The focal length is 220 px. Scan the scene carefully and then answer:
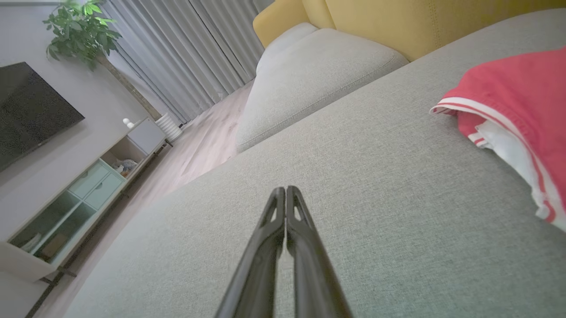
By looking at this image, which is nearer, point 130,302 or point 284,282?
point 284,282

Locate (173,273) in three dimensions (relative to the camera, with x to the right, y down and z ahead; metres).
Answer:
(-0.153, 0.134, 0.302)

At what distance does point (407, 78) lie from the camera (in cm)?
34.7

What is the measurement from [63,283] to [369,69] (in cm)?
247.6

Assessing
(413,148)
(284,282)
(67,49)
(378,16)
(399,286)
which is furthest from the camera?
(67,49)

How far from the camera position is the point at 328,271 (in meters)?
0.064

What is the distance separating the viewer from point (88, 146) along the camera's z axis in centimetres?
233.3

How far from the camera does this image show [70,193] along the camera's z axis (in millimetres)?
1754

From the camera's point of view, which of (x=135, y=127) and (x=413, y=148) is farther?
(x=135, y=127)

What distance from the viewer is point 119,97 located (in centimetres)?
293.7

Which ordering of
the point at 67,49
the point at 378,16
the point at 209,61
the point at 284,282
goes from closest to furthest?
1. the point at 284,282
2. the point at 378,16
3. the point at 67,49
4. the point at 209,61

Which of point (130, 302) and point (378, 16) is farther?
point (378, 16)

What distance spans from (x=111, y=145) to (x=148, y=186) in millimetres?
599

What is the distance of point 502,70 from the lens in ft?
0.592

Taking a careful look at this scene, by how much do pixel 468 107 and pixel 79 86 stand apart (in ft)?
11.922

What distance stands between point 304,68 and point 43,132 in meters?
2.582

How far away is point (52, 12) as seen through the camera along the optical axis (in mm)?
2537

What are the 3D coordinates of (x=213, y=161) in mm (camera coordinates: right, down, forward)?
(-553, -122, 1729)

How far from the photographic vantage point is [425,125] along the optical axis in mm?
244

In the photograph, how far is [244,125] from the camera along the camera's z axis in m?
0.727

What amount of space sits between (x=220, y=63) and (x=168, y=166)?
6.523ft

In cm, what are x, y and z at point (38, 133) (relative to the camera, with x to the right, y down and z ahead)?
(-224.3, -40.2, 189.1)

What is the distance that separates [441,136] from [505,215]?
0.100 meters
